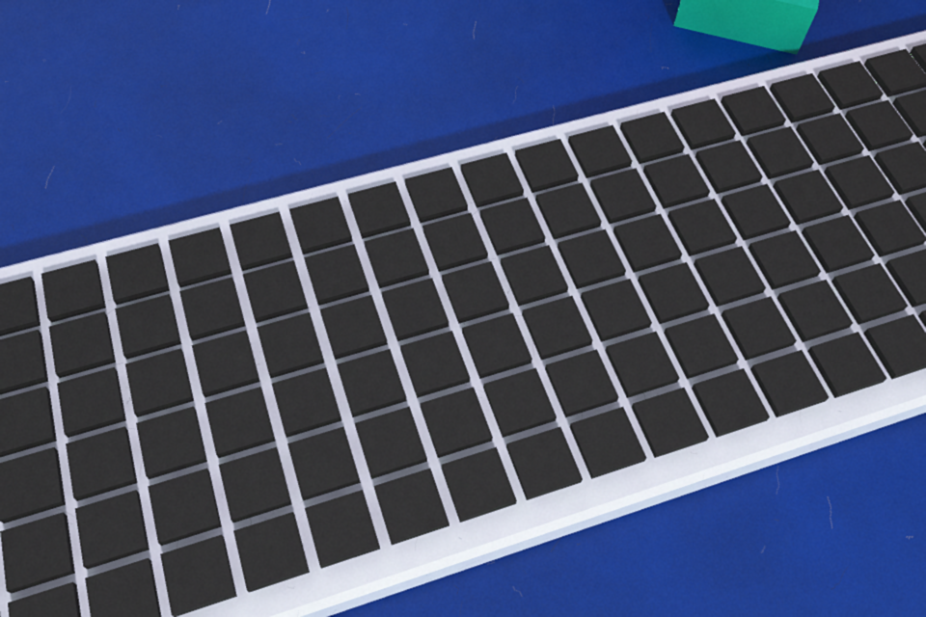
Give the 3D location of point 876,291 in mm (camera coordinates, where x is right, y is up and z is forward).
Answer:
(125, 5, 281)

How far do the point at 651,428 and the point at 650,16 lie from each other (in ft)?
0.589

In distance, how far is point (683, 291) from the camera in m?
0.279

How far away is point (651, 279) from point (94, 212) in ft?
0.604

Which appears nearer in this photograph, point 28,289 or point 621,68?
point 28,289

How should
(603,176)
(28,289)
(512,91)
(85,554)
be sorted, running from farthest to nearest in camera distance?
(512,91), (603,176), (28,289), (85,554)

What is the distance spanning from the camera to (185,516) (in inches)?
9.55

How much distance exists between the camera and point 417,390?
0.858ft

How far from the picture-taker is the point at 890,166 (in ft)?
0.998

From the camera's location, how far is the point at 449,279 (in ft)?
0.918

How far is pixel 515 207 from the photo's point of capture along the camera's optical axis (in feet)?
0.961

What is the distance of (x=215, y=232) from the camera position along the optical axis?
28.6 centimetres

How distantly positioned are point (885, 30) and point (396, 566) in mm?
278

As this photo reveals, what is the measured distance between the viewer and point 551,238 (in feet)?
0.955

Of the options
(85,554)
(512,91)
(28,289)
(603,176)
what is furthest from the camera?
(512,91)

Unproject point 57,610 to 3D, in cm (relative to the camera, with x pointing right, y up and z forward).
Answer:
(-10.1, -7.5, 23.0)

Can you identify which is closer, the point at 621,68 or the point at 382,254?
the point at 382,254

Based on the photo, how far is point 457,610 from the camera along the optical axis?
24.9 centimetres

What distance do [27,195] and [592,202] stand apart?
7.45 inches

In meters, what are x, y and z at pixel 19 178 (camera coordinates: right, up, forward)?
(-0.151, 0.044, 0.315)

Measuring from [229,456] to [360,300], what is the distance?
0.193 ft

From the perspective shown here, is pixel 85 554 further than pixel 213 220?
No

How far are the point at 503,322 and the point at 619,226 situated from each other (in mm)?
51
